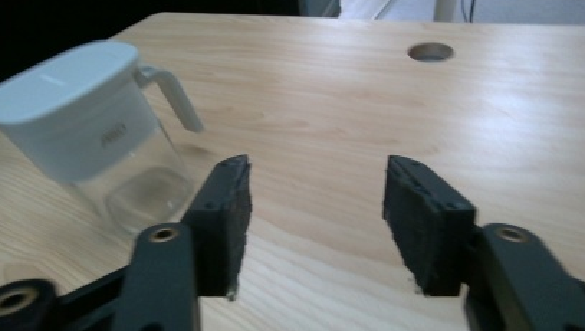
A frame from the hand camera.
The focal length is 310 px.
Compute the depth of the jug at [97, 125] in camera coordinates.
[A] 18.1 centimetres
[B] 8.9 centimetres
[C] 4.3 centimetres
[A] 18.1 centimetres
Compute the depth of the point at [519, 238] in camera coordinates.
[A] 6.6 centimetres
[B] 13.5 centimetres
[A] 6.6 centimetres
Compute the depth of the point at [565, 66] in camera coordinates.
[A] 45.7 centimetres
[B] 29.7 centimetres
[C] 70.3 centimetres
[B] 29.7 centimetres
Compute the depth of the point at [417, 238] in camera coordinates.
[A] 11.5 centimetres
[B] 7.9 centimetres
[B] 7.9 centimetres
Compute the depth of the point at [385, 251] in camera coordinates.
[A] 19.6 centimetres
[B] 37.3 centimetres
[A] 19.6 centimetres
